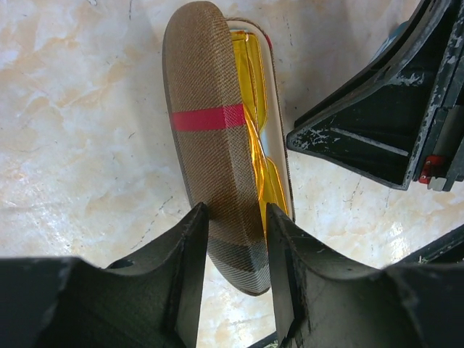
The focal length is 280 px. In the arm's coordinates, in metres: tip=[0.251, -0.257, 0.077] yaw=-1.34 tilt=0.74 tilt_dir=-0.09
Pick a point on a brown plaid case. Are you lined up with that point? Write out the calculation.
Brown plaid case: pixel (204, 98)
Where the gripper would land if lowered straight down: (237, 210)
Error right in the image ~ -0.018 m
Error up in the image ~ 0.056 m
Image right, in the arm's axes = (cos(yaw), sin(yaw)) = (cos(-1.34), sin(-1.34)) = (0.229, -0.973)
Image up, in the arm's axes = (-sin(yaw), cos(yaw)) = (0.973, 0.229)
Move = error right * image right + error up * image up = -0.018 * (0.229, -0.973) + 0.056 * (0.973, 0.229) = (0.050, 0.030) m
New position = tip + move = (0.251, -0.257) + (0.050, 0.030) = (0.301, -0.227) m
Distance to move = sqrt(0.050**2 + 0.030**2) = 0.058 m
Lined up (within 0.02 m)? 0.058 >= 0.02, so no
